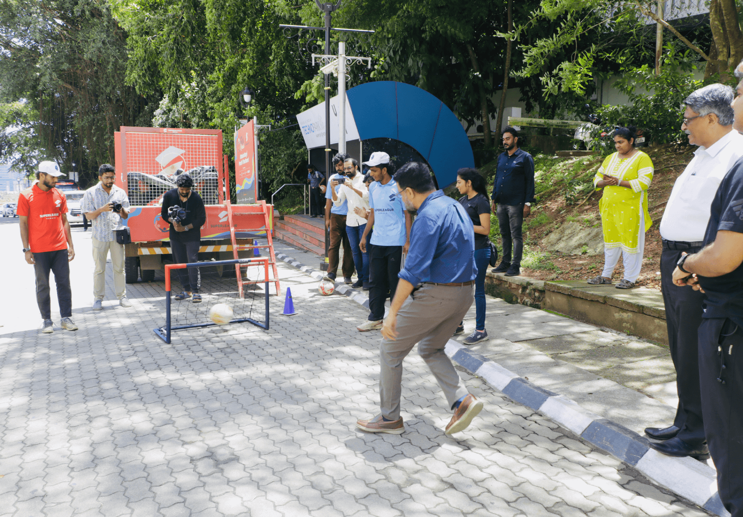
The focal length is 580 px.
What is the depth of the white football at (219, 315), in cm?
679.3
